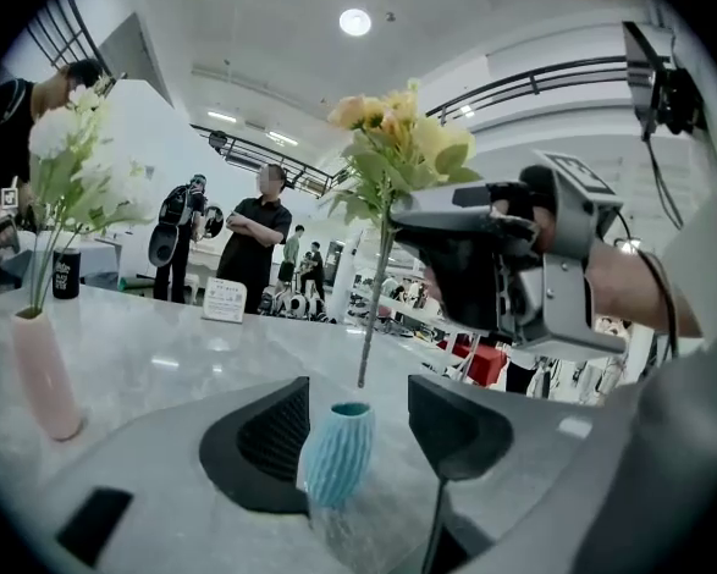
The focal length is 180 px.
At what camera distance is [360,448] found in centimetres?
11.2

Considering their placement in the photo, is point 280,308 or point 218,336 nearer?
point 218,336

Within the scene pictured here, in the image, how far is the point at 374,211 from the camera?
153 mm

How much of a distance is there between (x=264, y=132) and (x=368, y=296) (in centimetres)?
578.6

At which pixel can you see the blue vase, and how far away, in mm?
[337,457], 108 mm

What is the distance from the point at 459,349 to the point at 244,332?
2232mm

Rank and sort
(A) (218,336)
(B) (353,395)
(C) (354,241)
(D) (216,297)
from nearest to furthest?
(B) (353,395)
(A) (218,336)
(D) (216,297)
(C) (354,241)

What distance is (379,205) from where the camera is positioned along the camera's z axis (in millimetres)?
148

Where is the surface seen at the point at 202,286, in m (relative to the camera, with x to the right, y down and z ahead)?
(-2.570, -0.009, 2.514)

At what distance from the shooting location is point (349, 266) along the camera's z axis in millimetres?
3034

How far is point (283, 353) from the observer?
409 millimetres

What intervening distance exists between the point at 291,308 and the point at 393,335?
1.611 metres

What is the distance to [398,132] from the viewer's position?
0.130 metres

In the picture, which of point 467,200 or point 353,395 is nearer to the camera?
point 467,200

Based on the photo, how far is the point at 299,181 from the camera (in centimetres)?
472.2

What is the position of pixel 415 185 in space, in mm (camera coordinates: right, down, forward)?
(49, -87, 141)

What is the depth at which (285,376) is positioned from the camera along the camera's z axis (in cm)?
32.3

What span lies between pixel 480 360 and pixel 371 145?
2.287 metres
